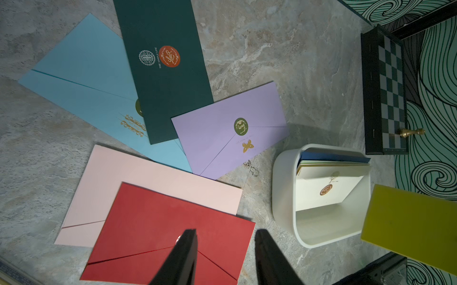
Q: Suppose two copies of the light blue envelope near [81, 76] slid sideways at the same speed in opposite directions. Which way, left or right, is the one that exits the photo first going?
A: left
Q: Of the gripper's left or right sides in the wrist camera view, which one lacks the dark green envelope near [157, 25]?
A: right
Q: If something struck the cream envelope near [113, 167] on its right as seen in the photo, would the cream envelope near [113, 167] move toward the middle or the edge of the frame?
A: the edge
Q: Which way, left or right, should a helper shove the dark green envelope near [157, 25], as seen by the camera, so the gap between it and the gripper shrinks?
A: right
